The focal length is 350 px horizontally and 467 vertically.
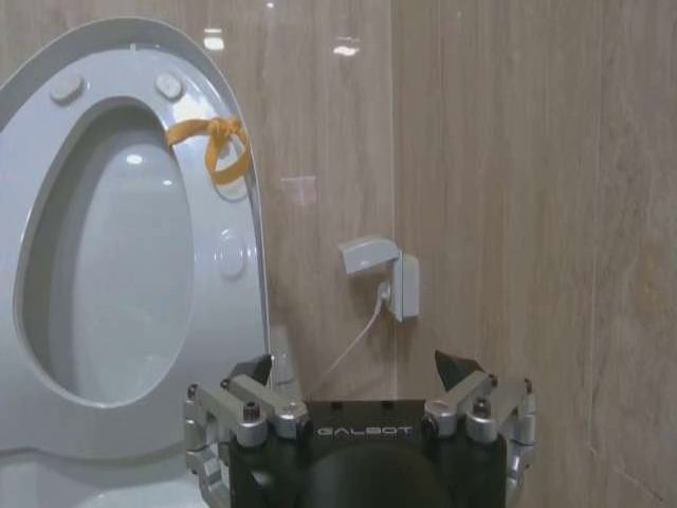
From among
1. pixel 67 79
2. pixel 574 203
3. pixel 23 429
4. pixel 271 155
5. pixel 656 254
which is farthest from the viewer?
pixel 271 155

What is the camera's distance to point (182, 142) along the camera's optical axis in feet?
1.476

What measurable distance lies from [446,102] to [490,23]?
0.127 metres

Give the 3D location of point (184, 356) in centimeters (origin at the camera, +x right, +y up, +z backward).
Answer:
(-18.4, -8.5, -40.3)

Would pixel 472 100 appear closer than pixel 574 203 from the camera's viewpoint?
No

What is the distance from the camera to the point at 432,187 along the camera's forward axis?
62.7cm

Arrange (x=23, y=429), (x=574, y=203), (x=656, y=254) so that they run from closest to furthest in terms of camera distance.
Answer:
(x=656, y=254), (x=574, y=203), (x=23, y=429)

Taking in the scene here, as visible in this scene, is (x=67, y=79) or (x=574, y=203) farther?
(x=67, y=79)

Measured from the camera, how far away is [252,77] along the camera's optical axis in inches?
28.32

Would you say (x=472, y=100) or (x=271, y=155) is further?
(x=271, y=155)

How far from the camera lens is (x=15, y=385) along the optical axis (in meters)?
0.381

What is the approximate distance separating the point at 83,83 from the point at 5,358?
0.277 metres

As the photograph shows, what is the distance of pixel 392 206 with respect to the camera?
750 mm

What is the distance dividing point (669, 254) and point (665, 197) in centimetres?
3.1

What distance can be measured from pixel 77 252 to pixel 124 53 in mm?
219

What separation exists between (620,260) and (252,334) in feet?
1.210

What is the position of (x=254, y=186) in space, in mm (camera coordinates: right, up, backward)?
(-112, 72, -445)

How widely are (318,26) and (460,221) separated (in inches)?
18.13

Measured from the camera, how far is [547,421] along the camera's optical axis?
1.161ft

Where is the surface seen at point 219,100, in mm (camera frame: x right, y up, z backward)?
(-169, 168, -476)

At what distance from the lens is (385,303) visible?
0.731m

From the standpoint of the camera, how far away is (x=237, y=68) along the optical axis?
0.717m

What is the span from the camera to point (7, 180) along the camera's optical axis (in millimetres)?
420
